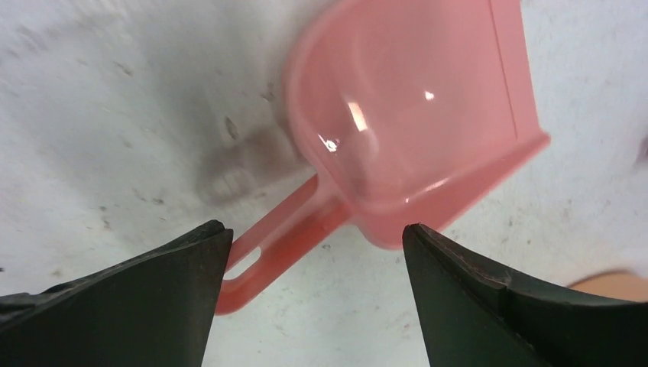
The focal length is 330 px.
d_depth(pixel column 251, row 347, pixel column 518, row 291) (cm) ... 20.1
pixel column 534, row 107 ↔ pixel column 251, row 347 distance (cm) ... 26.4
camera depth of pixel column 278, row 342 (cm) ... 27.1
pixel column 518, row 291 → pixel column 50, row 220 length (cm) ... 19.4
range offset pixel column 534, row 107 behind pixel column 50, row 220 (cm) ... 3.6
pixel column 354, row 192 z distance from camera (cm) ... 18.6
